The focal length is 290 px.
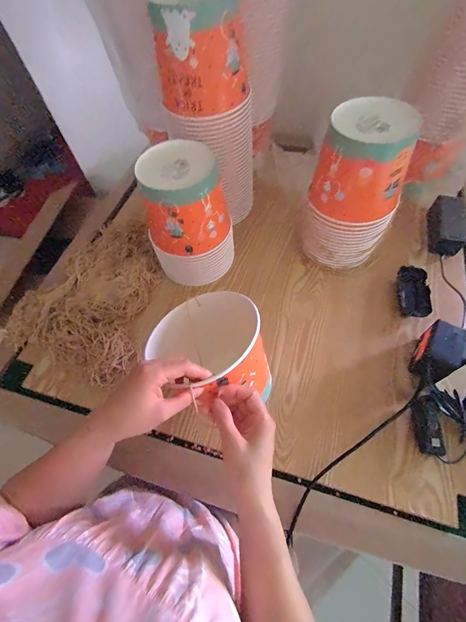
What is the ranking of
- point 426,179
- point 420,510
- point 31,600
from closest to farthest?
point 31,600 < point 420,510 < point 426,179

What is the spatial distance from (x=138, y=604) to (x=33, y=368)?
0.442 meters

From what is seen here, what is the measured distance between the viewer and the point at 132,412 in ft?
0.951

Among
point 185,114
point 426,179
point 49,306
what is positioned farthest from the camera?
point 426,179

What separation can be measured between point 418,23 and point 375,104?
305mm

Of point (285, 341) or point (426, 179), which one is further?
point (426, 179)

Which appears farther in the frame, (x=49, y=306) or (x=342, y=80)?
(x=342, y=80)

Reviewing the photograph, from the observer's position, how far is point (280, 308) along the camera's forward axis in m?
0.564

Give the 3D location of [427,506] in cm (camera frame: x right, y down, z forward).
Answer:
(26.5, 26.6, 39.2)

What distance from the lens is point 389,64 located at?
62.1 cm

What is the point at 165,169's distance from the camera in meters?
0.475

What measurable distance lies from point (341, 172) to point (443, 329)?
0.956ft

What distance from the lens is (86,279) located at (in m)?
0.579

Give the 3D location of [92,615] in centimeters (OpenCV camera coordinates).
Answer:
(-10.7, 23.0, 21.8)

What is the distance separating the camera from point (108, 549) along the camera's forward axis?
11.39 inches

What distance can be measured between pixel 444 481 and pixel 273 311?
0.357 m

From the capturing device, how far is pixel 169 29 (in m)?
0.398

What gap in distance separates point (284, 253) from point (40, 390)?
0.543m

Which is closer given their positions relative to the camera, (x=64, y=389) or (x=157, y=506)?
(x=157, y=506)

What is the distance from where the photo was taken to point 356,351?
515 mm

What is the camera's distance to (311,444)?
435 millimetres

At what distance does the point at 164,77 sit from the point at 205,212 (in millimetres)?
215

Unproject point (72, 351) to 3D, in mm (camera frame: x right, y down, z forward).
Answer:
(-297, 74, 537)
